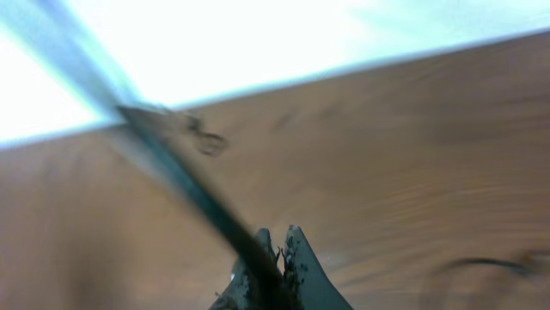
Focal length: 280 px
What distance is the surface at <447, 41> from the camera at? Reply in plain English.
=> 42.7cm from the camera.
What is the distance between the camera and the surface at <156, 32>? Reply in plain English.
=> The depth is 39.1cm.
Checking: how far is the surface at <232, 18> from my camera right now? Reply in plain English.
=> The depth is 37.4cm.
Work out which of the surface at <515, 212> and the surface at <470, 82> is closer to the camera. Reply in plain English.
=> I'd say the surface at <515, 212>.
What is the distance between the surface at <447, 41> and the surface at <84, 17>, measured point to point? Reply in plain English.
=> About 52.2cm apart.
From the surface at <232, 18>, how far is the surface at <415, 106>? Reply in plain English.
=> I get 30.5cm.
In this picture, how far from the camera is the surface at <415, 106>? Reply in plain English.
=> Looks like 43.7cm.
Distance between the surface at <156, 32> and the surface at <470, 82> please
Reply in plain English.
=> Just about 47.3cm.
